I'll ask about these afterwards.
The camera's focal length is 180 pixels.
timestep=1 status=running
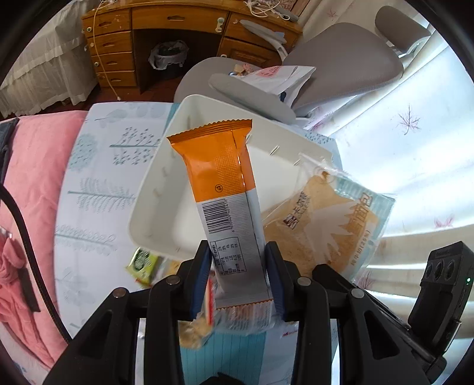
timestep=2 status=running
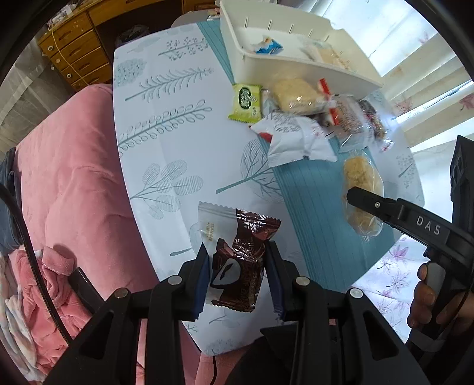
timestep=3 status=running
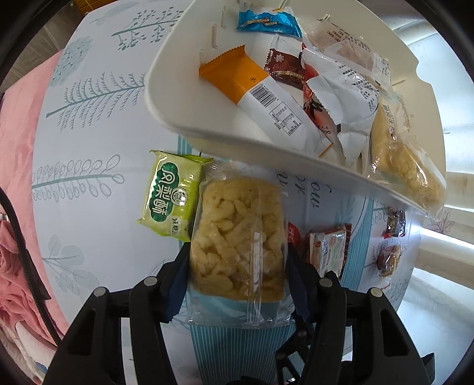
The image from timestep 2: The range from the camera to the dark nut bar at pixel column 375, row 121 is 26.7 centimetres.
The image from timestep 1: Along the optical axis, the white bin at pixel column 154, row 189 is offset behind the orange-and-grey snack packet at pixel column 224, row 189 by 14.9 centimetres.
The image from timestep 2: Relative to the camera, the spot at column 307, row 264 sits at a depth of 24.1 centimetres.
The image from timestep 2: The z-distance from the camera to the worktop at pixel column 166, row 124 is 23.8 centimetres.
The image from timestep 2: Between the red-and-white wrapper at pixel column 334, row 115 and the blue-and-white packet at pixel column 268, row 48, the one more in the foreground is the red-and-white wrapper.
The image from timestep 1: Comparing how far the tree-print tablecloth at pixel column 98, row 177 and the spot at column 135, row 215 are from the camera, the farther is the tree-print tablecloth at pixel column 98, row 177.
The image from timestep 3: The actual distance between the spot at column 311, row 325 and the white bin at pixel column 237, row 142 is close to 15.7 centimetres.
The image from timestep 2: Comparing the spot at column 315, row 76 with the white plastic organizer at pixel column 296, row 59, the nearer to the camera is the white plastic organizer at pixel column 296, row 59.
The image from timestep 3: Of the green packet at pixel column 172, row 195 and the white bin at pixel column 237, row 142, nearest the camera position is the white bin.
